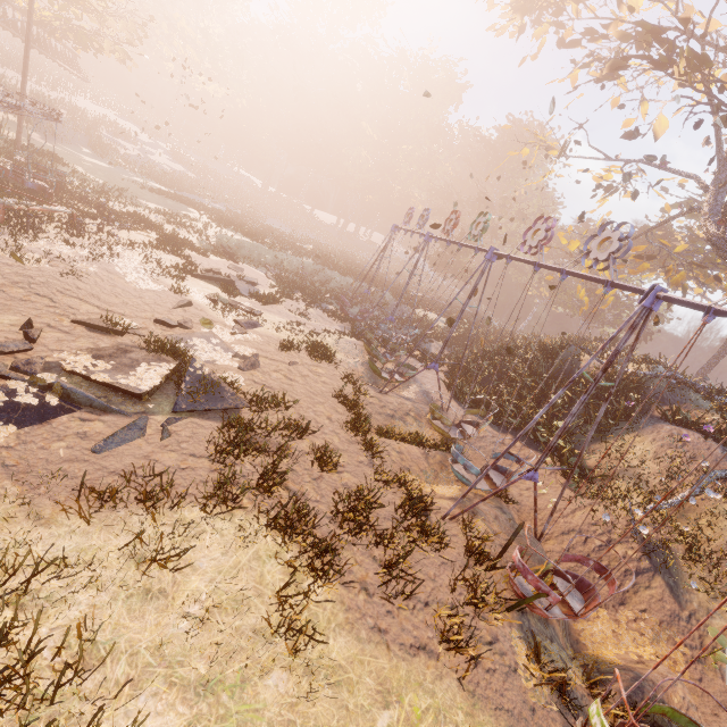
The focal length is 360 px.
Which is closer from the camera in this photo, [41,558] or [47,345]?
[41,558]

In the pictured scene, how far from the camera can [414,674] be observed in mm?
4957

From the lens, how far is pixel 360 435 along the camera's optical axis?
1016cm

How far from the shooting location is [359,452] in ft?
30.6

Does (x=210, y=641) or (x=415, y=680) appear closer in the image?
(x=210, y=641)

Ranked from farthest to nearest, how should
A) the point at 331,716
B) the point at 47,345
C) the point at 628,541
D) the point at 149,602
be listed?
the point at 628,541 > the point at 47,345 > the point at 149,602 > the point at 331,716

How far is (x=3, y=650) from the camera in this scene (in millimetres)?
3580

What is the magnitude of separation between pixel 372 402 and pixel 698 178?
20.0 metres

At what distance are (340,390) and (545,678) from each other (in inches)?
316

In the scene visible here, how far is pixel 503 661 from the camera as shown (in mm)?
5598

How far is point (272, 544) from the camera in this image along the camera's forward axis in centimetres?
587

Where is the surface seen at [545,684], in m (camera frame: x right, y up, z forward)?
(2.68, -4.72, 5.35)

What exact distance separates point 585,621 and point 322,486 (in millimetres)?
7014

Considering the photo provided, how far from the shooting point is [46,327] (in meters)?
8.70

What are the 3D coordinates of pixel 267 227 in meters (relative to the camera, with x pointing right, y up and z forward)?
(-10.79, 15.25, 40.84)

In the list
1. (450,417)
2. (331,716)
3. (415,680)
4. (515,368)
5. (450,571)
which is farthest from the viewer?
(515,368)

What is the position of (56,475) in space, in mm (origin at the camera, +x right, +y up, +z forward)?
(-4593, -1673, 5434)

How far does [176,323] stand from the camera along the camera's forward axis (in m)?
11.5

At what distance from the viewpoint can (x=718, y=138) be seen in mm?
16828

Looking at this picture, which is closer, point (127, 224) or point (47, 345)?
point (47, 345)

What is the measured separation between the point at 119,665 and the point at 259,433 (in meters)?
4.68

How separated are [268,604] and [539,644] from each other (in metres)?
4.45

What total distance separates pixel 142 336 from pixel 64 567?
7.10m
